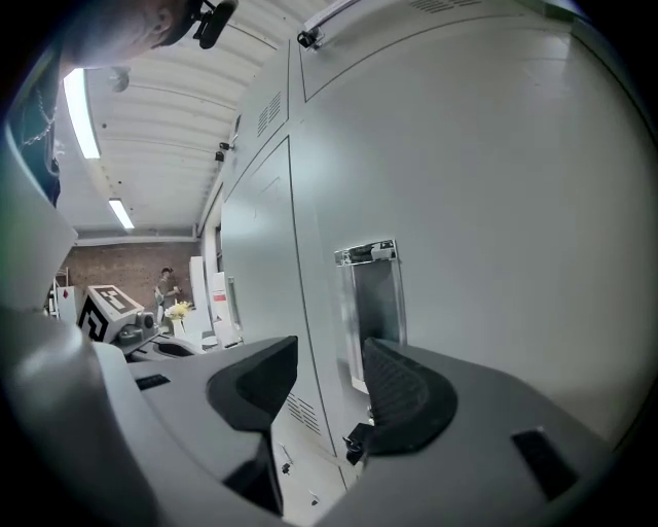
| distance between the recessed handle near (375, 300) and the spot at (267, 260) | 13.7cm |
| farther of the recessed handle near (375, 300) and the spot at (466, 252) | the recessed handle near (375, 300) |
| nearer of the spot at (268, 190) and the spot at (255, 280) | the spot at (268, 190) |
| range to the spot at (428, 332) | 7.3cm |
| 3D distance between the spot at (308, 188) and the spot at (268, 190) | 7.7cm |
